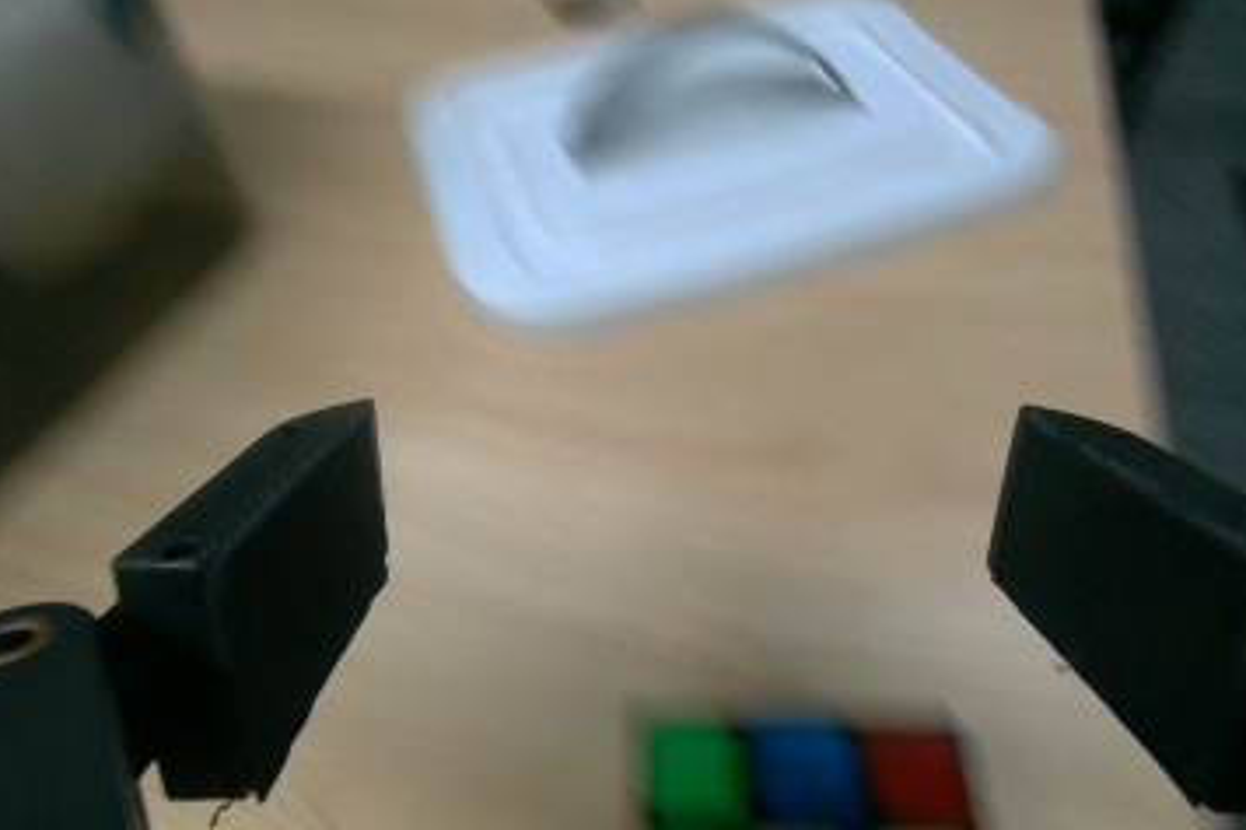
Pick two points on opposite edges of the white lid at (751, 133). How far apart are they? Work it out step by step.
True size ≈ 24.2 cm
Opposite edges: (436, 220), (973, 73)
Apparent size = √((973 − 436)² + (220 − 73)²) = 557 px
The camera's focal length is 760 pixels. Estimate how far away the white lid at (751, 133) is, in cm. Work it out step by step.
Distance = focal length × true size / apparent size = 760 × 24.2 / 557 = 33.0 cm
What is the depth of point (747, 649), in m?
0.195
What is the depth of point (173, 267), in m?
0.303
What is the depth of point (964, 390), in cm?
23.9
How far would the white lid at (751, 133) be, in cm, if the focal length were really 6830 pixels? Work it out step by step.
Distance = focal length × true size / apparent size = 6830 × 24.2 / 557 = 296.7 cm
